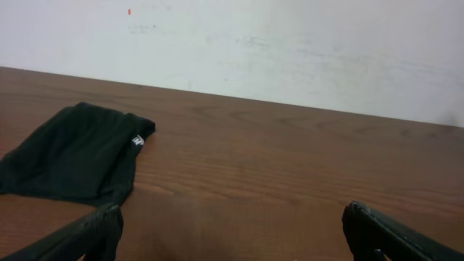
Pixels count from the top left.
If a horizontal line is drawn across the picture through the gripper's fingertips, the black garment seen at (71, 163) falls above it.
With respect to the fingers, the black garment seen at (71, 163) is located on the left.
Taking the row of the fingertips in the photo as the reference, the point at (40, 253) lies below it.
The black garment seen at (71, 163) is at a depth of 30.1 centimetres.
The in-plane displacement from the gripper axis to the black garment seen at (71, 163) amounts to 21.0 centimetres to the left and 9.7 centimetres down.
